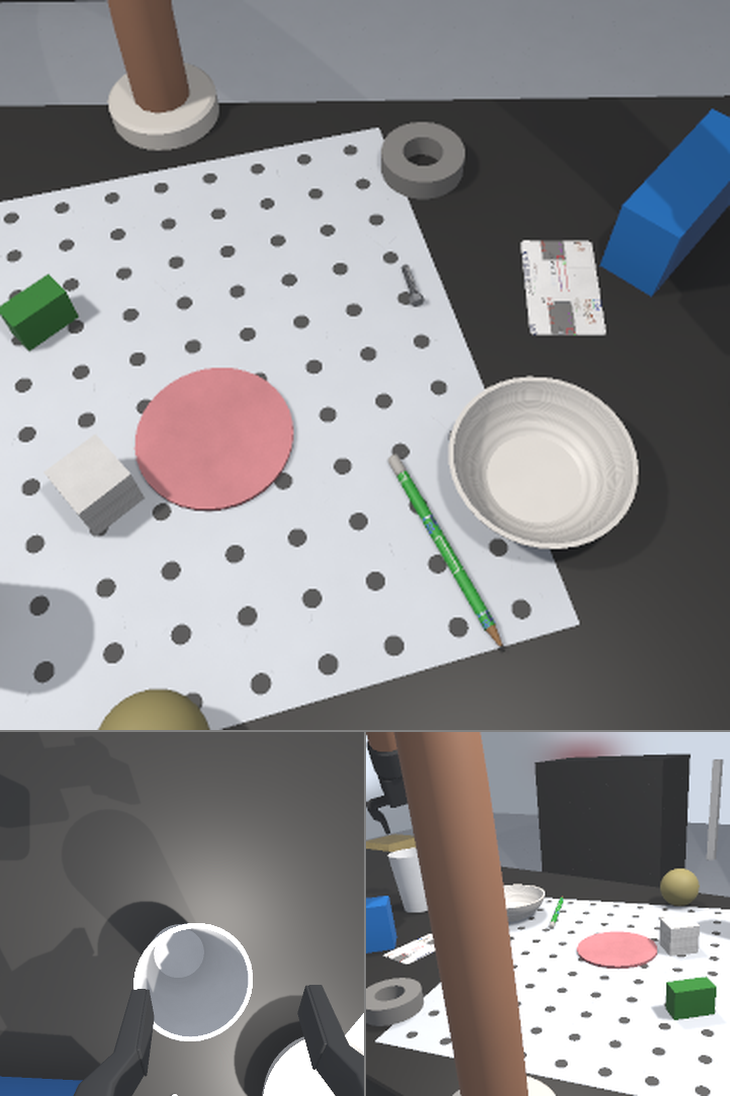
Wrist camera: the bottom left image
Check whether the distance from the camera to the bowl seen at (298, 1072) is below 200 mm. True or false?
false
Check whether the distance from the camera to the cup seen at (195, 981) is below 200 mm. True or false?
false
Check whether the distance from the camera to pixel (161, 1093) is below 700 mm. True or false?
true
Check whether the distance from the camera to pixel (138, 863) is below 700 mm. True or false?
true
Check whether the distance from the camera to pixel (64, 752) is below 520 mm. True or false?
true
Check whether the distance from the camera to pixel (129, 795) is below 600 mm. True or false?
true
